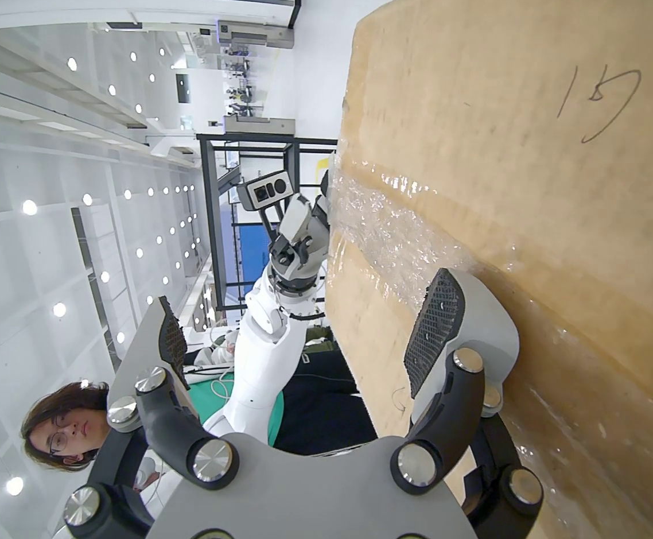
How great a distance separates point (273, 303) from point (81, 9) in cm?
481.3

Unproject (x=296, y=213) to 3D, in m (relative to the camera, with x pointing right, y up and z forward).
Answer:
(-0.035, 0.059, 0.302)

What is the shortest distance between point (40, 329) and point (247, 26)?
4.886 m

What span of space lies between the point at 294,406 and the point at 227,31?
4865 mm

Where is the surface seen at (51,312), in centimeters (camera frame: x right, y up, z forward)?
(-370.2, -58.1, 352.0)

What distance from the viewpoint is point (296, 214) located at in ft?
0.989

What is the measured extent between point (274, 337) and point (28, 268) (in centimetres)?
456.9

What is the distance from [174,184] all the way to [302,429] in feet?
22.440

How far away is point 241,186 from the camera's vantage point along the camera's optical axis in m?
0.330

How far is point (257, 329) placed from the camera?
0.457m

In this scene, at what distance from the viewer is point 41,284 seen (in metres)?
3.393

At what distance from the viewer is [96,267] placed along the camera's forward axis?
4401mm

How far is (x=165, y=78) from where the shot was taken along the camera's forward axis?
197.66 inches

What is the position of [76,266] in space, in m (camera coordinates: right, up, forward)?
(-3.786, 0.045, 4.019)

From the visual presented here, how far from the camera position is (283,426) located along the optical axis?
0.832 metres

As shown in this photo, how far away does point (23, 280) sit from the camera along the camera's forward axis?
10.338 ft

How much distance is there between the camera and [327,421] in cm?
85.0
